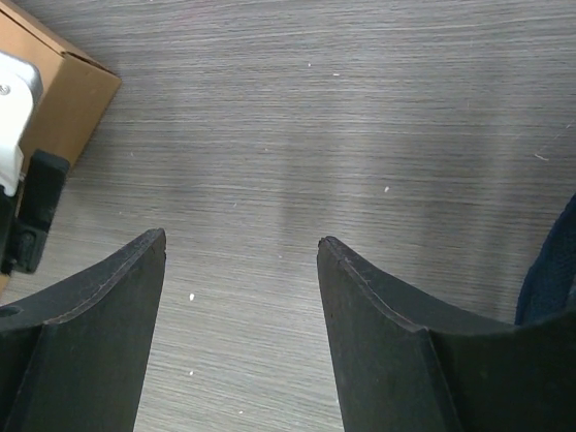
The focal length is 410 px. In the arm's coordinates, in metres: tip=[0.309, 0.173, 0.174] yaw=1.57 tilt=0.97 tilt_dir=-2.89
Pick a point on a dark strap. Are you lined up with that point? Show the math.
Dark strap: at (547, 291)
Going straight down, the gripper lands at: (315, 230)
Gap right in the image ≈ 0.109 m
Gap up in the image ≈ -0.018 m
Image right, in the arm's axes = (cos(yaw), sin(yaw)) = (cos(1.57), sin(1.57)) = (0.001, 1.000)
Image up, in the arm's axes = (-sin(yaw), cos(yaw)) = (-1.000, 0.001)
Move = gap right × image right + gap up × image up = 0.109 × (0.001, 1.000) + (-0.018) × (-1.000, 0.001) = (0.018, 0.109) m
Goal = tip + move = (0.309, 0.173) + (0.018, 0.109) = (0.327, 0.282) m
Length of the move = √(0.018² + 0.109²) = 0.110 m
Lined up (within 0.02 m)? 0.110 ≥ 0.02, so no
